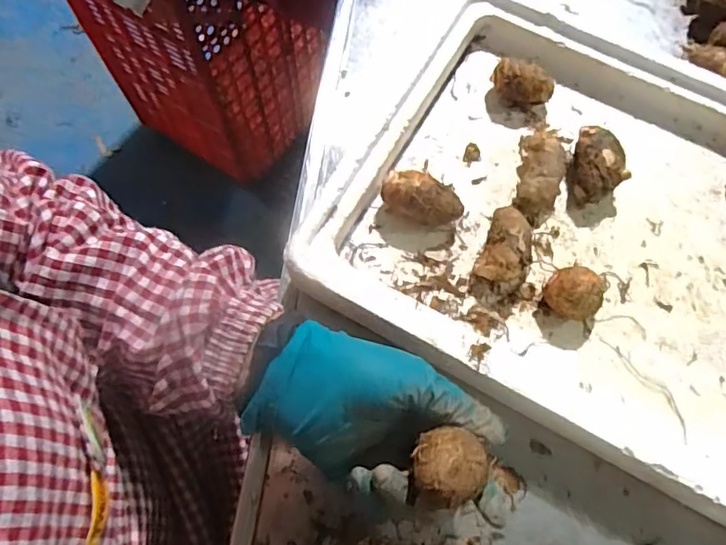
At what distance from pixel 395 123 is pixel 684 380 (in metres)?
0.27

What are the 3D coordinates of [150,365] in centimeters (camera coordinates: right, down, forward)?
(-11.8, 5.2, 31.3)

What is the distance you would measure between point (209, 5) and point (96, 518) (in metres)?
0.83

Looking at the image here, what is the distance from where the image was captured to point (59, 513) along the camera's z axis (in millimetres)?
237

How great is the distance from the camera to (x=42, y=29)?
1.57 m

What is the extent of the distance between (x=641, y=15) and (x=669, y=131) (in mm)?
139

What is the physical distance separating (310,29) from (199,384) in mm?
1023

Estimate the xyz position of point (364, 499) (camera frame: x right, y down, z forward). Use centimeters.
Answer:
(0.1, 14.7, 36.6)

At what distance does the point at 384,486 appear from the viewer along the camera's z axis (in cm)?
27.9

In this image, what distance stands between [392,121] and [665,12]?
0.30 metres

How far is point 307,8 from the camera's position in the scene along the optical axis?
75.7 cm

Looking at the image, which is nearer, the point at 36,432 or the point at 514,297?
the point at 36,432

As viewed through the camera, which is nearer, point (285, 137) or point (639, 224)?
point (639, 224)

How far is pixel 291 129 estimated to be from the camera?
51.96 inches

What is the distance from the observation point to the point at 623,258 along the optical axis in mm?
409

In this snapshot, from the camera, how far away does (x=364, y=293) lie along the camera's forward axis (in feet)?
1.21

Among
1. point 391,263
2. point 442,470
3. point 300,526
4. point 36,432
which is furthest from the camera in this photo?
point 391,263

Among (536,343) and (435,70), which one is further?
(435,70)

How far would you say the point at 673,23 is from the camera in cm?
51.8

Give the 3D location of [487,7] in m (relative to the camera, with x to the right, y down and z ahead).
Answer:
(0.102, -0.216, 0.460)

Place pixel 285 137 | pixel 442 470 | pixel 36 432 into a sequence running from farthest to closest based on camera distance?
pixel 285 137
pixel 442 470
pixel 36 432

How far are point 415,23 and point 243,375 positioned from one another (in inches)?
14.63

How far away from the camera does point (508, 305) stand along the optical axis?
39.4 cm
